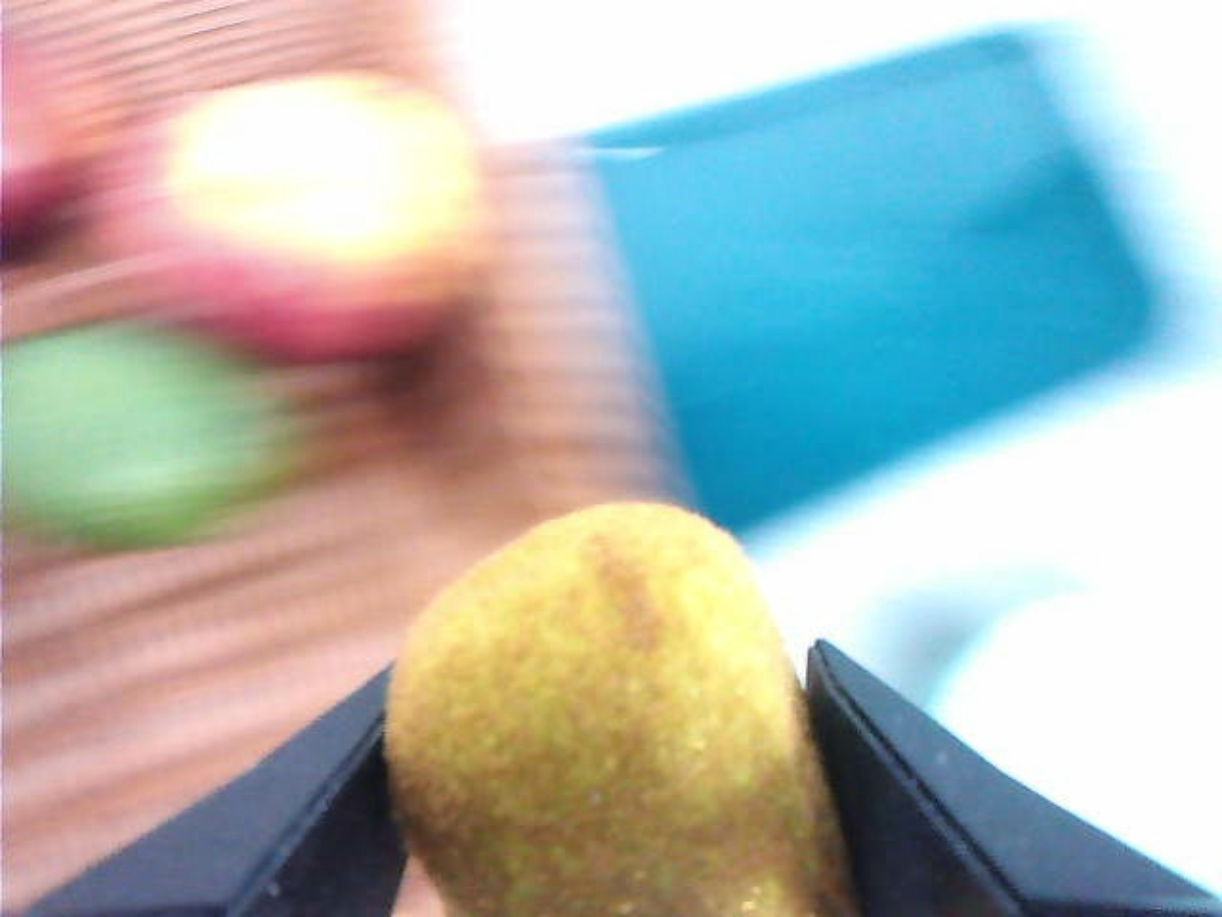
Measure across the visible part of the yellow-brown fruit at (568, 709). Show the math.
Physical size ≈ 4.8 cm
Edge pixels: (386, 709), (806, 709)
Apparent size = 806 - 386 = 420 px
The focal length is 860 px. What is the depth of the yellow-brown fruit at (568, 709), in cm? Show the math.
Distance = focal length · physical size / apparent size = 860 · 4.8 / 420 = 9.8 cm
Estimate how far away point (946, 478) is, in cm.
30.9
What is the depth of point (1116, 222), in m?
0.342
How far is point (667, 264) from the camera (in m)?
0.305
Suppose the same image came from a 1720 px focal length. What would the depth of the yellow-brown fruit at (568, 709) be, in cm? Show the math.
Distance = focal length · physical size / apparent size = 1720 · 4.8 / 420 = 19.7 cm
